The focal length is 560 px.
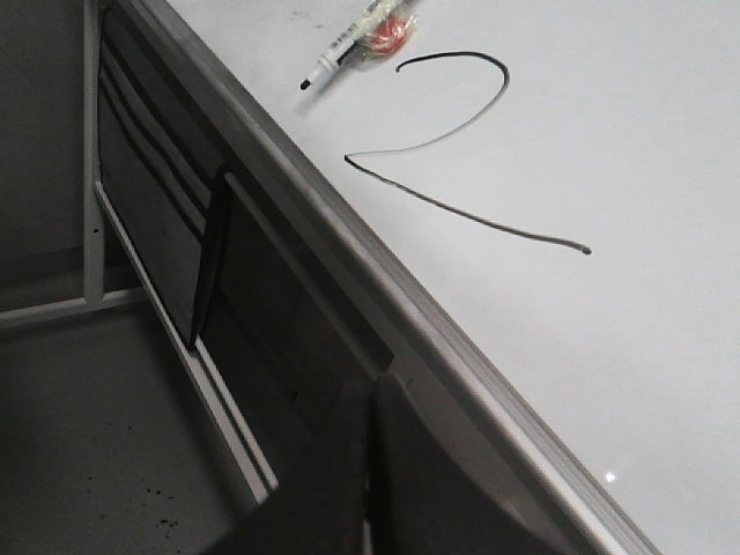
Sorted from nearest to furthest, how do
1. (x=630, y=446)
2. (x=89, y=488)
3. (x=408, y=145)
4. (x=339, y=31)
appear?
(x=630, y=446)
(x=408, y=145)
(x=339, y=31)
(x=89, y=488)

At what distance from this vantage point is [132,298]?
1.179 metres

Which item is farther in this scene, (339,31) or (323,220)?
(339,31)

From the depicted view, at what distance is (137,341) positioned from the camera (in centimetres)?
114.1

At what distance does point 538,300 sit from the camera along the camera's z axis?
0.297m

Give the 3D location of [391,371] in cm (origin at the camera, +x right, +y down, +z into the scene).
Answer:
(1.2, 7.6, 40.3)

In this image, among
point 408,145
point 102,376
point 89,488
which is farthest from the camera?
point 102,376

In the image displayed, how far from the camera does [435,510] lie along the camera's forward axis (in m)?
0.069

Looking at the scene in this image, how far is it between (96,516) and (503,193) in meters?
0.894

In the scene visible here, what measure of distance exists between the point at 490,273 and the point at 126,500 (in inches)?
33.84

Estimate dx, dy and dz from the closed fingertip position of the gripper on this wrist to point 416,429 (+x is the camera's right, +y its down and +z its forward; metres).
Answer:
(0.006, -0.006, -0.027)

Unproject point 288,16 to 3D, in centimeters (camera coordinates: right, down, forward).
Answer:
(-6.9, -20.0, 45.9)

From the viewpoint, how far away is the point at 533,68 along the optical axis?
0.344 meters

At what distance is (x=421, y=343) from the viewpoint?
0.327m

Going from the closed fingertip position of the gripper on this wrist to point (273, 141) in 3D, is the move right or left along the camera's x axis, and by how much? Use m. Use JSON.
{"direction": "left", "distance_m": 0.076}

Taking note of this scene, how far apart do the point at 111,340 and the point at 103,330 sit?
31 millimetres

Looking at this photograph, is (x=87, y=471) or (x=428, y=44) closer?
(x=428, y=44)

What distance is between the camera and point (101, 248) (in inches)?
41.81

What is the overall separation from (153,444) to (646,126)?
3.135 ft

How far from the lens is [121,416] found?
1032 millimetres

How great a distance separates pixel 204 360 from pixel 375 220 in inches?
16.44

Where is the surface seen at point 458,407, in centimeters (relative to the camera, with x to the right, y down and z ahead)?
(4.7, 8.0, 31.8)

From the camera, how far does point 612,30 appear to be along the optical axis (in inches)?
12.97

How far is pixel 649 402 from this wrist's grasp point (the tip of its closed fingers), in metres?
0.192

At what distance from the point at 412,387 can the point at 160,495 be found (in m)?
0.739

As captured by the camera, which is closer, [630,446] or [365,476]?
[365,476]

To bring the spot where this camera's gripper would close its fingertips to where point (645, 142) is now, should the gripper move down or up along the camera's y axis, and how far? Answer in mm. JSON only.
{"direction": "up", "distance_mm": 96}
